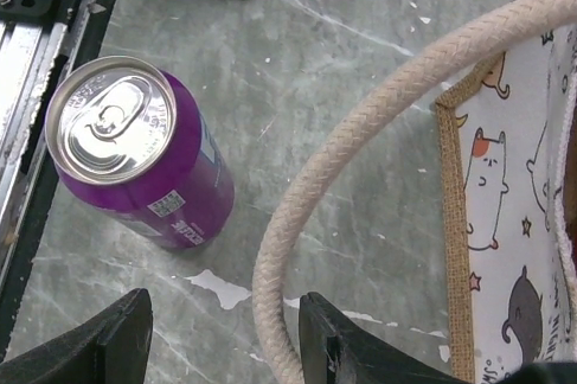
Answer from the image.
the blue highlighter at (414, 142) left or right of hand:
not found
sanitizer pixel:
not found
